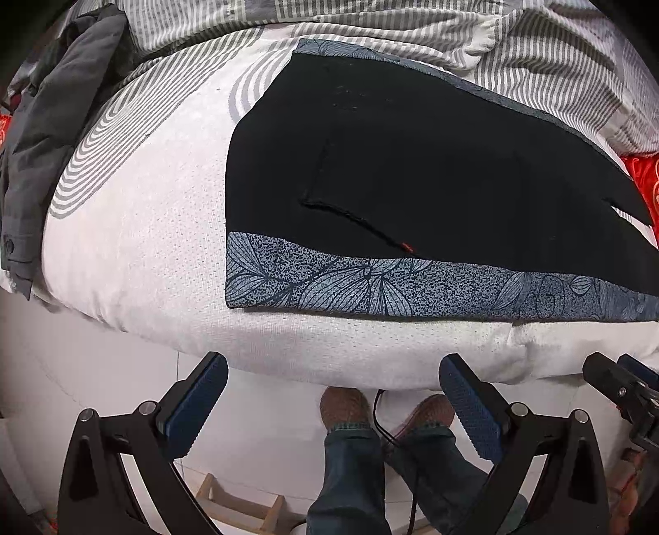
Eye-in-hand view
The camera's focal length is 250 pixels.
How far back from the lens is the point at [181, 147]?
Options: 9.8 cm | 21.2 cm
21.2 cm
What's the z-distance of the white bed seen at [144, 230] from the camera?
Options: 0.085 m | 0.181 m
0.181 m
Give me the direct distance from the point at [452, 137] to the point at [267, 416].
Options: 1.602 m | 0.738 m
0.738 m
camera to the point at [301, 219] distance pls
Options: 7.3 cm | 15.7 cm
15.7 cm
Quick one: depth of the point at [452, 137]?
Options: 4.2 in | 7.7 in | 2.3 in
7.7 in
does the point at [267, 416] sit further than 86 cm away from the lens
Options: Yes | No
No
